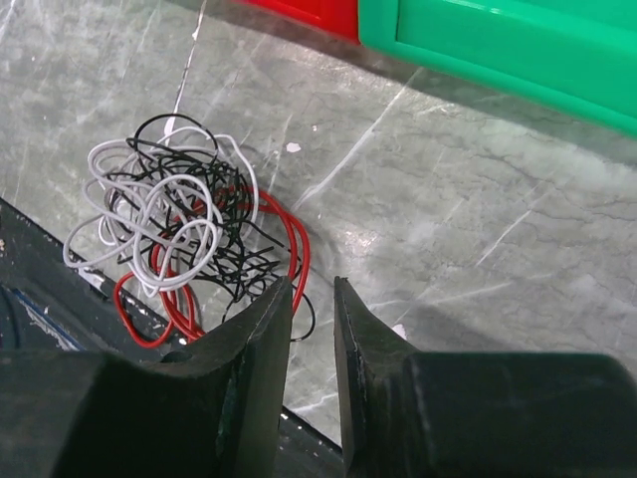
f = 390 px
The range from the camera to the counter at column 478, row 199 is 16.7 cm.
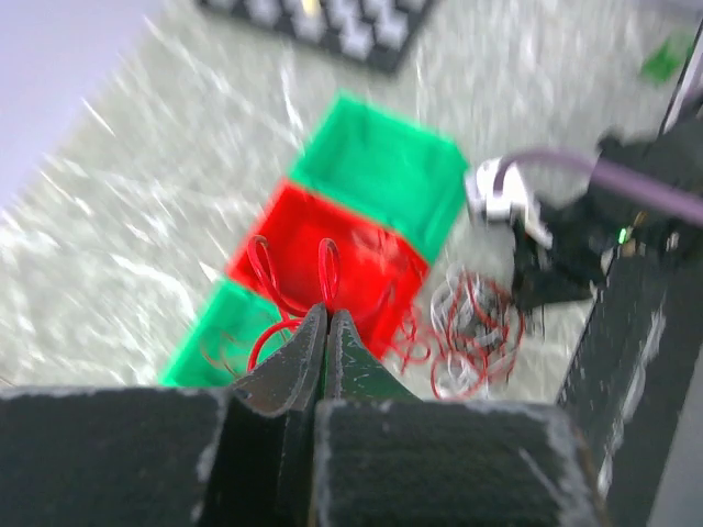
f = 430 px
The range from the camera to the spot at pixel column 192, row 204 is 54.3 cm.
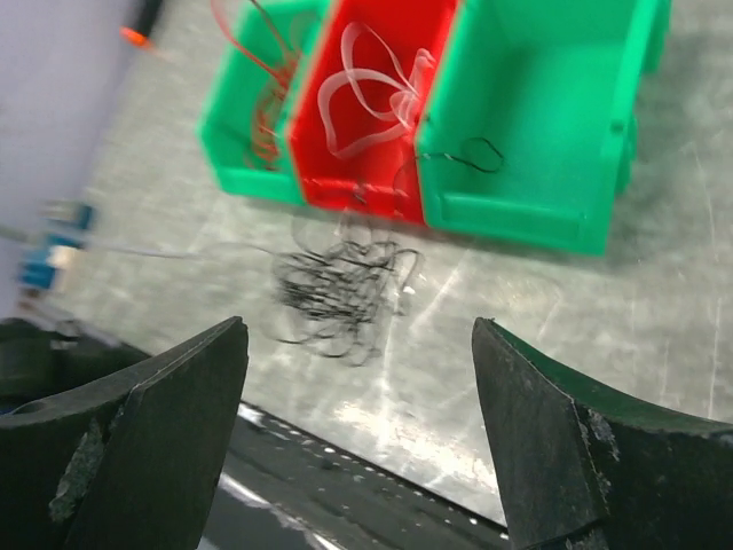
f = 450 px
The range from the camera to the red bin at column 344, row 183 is 36.1 cm.
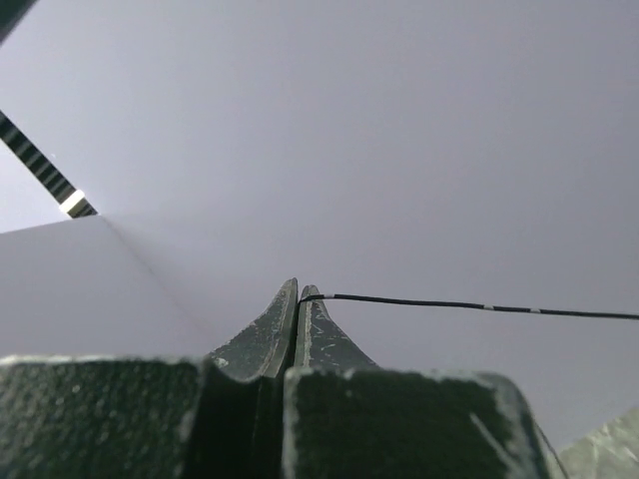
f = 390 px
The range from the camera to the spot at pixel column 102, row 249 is 72.1 cm.
